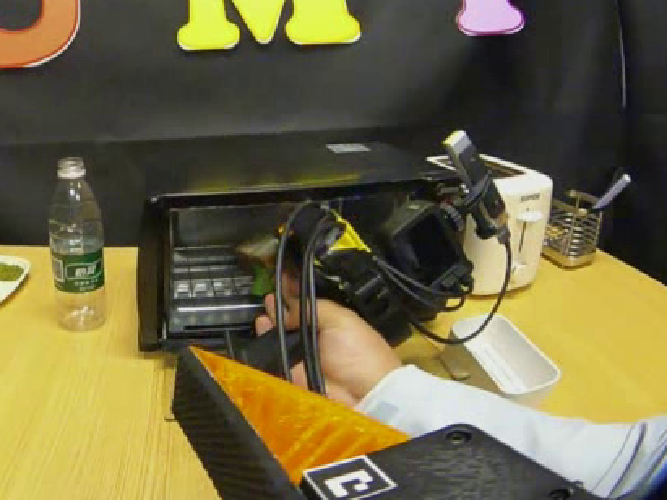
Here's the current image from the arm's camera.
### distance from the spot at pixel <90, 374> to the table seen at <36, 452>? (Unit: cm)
About 12.5 cm.

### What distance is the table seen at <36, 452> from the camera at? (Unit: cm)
About 34.1 cm.

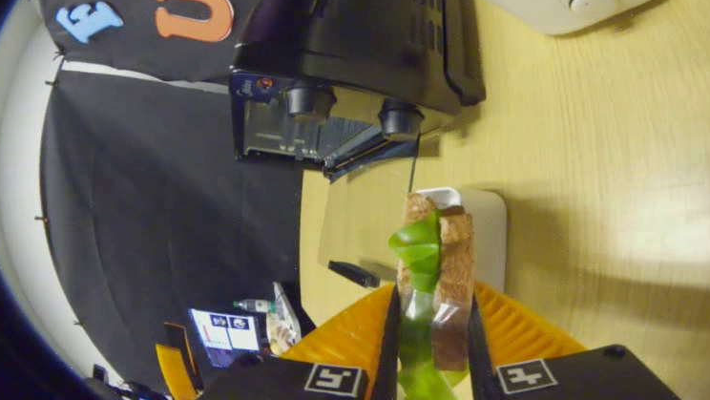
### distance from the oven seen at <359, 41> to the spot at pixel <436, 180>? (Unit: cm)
About 17.1 cm.

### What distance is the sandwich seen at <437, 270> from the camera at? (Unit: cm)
About 12.7 cm.

